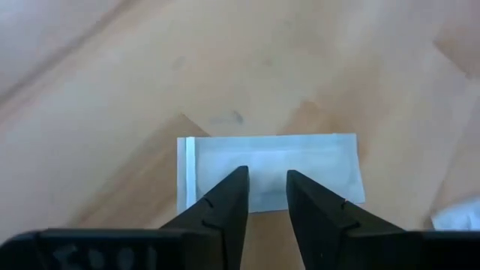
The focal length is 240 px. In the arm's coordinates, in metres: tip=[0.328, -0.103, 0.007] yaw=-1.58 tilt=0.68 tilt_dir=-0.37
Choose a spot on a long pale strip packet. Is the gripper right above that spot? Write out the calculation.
Long pale strip packet: pixel (301, 153)
Where the gripper would land: (262, 179)
Error right in the image: about 0.019 m
Error up in the image: about 0.013 m
Image right, in the arm's axes = (cos(yaw), sin(yaw)) = (cos(-1.58), sin(-1.58)) = (-0.009, -1.000)
Image up, in the arm's axes = (-sin(yaw), cos(yaw)) = (1.000, -0.009)
Move = error right * image right + error up * image up = 0.019 * (-0.009, -1.000) + 0.013 * (1.000, -0.009) = (0.013, -0.019) m
Goal = tip + move = (0.328, -0.103) + (0.013, -0.019) = (0.341, -0.122) m
Length of the move = sqrt(0.013^2 + (-0.019)^2) = 0.023 m
Lined up (within 0.02 m)? 0.023 >= 0.02, so no
